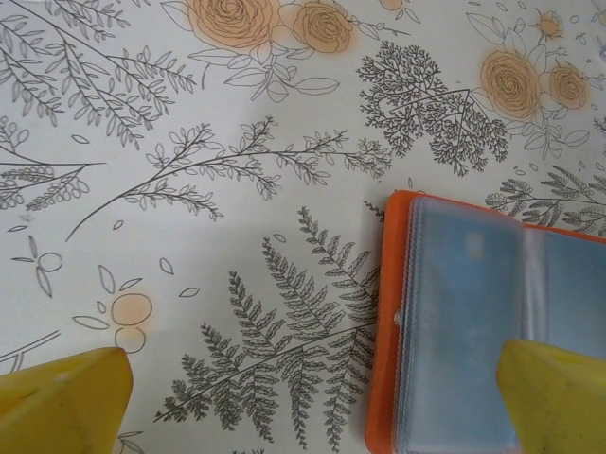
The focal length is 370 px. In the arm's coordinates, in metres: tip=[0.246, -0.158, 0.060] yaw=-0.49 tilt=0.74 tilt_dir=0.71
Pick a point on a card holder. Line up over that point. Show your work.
Card holder: pixel (466, 253)
Going straight down, the gripper lands at: (273, 347)
Error right in the picture: about 0.076 m
Error up in the picture: about 0.035 m
Picture right, in the arm's axes = (cos(yaw), sin(yaw)) = (cos(-0.49), sin(-0.49)) = (0.882, -0.471)
Picture up, in the arm's axes = (-sin(yaw), cos(yaw)) = (0.471, 0.882)
Move = error right * picture right + error up * picture up = 0.076 * (0.882, -0.471) + 0.035 * (0.471, 0.882) = (0.084, -0.005) m
Target = tip + move = (0.246, -0.158) + (0.084, -0.005) = (0.330, -0.163) m
Length of the move = sqrt(0.084^2 + (-0.005)^2) = 0.084 m
Lined up before the move (within 0.02 m)? 0.084 >= 0.02, so no
